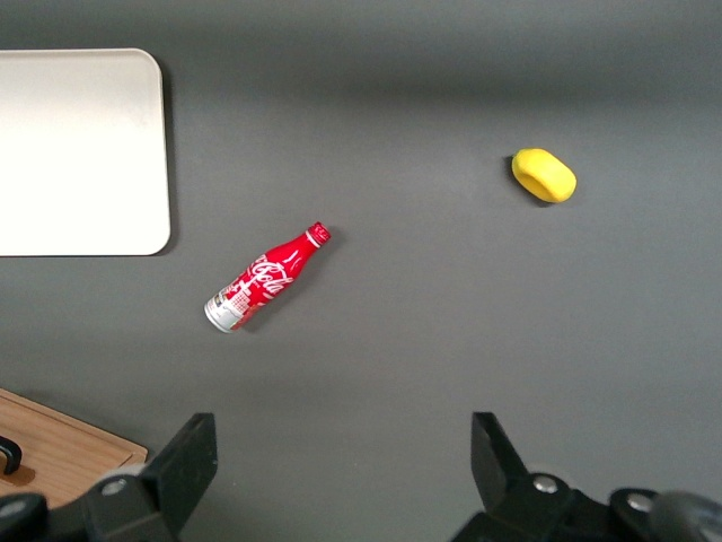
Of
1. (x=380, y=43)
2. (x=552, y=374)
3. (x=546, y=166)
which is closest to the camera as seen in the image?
(x=546, y=166)

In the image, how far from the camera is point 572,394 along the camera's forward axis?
0.61m

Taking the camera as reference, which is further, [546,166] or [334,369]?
[334,369]

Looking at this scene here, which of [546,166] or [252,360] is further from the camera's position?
[252,360]

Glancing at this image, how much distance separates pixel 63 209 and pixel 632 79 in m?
0.78

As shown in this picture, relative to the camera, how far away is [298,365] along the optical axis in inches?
24.00

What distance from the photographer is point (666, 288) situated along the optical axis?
58.8 centimetres

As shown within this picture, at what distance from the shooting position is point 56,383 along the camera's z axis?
61.9 centimetres

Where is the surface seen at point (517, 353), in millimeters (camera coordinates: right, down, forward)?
(209, 115, 601)

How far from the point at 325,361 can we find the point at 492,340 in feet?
0.77

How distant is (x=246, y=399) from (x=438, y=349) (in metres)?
0.28

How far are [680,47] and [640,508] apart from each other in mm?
674

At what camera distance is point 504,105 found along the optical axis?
566mm

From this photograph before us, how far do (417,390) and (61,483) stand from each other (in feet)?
1.48

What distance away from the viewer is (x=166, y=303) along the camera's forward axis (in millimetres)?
604

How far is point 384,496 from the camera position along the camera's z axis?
62.7 centimetres

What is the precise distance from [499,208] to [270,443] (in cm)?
45.9

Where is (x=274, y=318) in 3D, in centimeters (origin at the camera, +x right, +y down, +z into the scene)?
(-12.7, 6.6, 60.3)

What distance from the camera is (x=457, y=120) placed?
569 mm

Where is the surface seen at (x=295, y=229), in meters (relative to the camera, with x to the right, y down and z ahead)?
(-0.097, -0.056, 0.590)

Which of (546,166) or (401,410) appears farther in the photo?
(401,410)

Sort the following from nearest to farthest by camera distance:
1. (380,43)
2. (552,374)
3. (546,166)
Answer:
(546,166) < (380,43) < (552,374)

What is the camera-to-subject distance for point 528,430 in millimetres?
613
